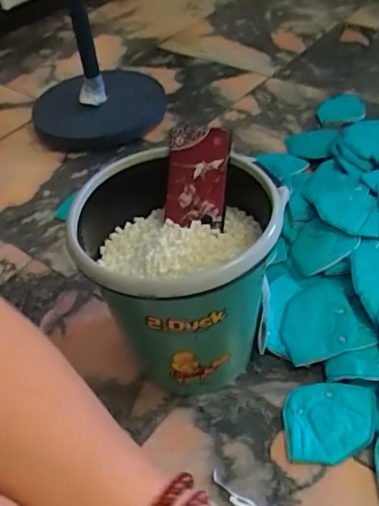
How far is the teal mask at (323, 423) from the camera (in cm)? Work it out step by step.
Opposite edges: (282, 420), (375, 420)
Real span ~ 12.0 cm
Span in pixels = 375 - 282 = 93 px
Focal length ~ 510 px
Distance from the camera = focal length * real span / span in pixels = 510 * 12.0 / 93 = 65.8 cm
